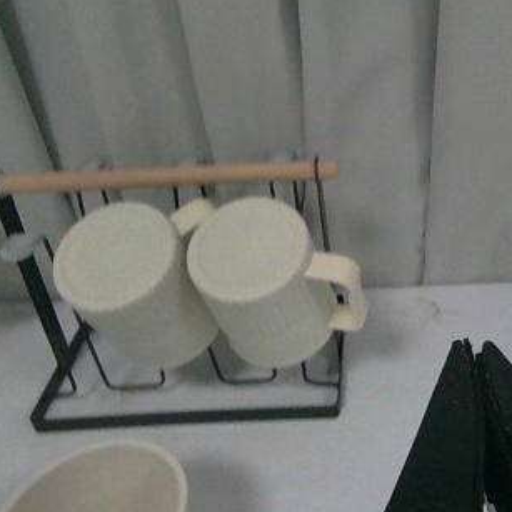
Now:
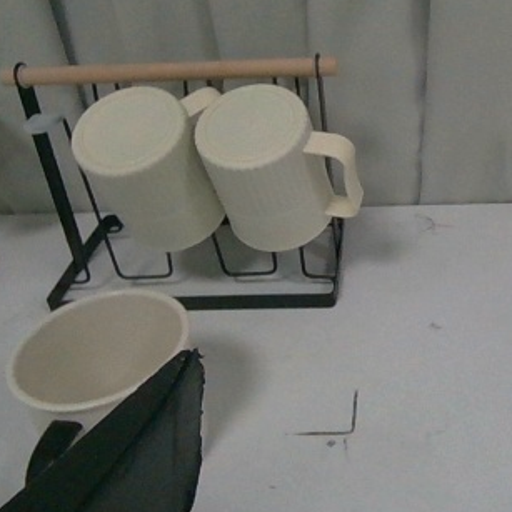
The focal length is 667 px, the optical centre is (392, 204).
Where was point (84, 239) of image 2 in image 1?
[68, 340]
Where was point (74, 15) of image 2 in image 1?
[52, 108]
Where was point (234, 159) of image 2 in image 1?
[230, 291]
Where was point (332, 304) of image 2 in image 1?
[336, 414]
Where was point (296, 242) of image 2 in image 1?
[296, 357]
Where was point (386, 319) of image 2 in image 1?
[394, 432]
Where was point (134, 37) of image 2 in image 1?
[118, 134]
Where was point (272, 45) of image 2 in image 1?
[266, 139]
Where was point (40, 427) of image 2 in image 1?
out of view
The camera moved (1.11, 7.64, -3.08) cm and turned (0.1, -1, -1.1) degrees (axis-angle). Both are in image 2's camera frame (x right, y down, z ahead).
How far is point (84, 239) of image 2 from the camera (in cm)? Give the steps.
Same point in image 1: (68, 340)
Lens distortion: small
Without the rotation = (68, 340) rotated by (-0.1, 1, 1.1) degrees = (80, 334)
Parallax in y = 334 - 239 = 95 px
Pixels from centre = 334 - 204 = 130 px
Depth = (focal length * move down - pixels from centre * move ahead) / parallax = (667 * 7.64 - 130 * (-3.08)) / 95 = (5095.88 - (-400.4)) / 95 = 5496.28 / 95 = 57.9 cm
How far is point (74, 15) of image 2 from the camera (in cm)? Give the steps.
Same point in image 1: (52, 108)
Lens distortion: small
Without the rotation = (52, 108) rotated by (-0.1, 1, 1.1) degrees = (68, 104)
Parallax in y = 104 - 15 = 89 px
Pixels from centre = 104 - 204 = -100 px
Depth = (focal length * move down - pixels from centre * move ahead) / parallax = (667 * 7.64 - (-100) * (-3.08)) / 89 = (5095.88 - 308) / 89 = 4787.88 / 89 = 53.8 cm
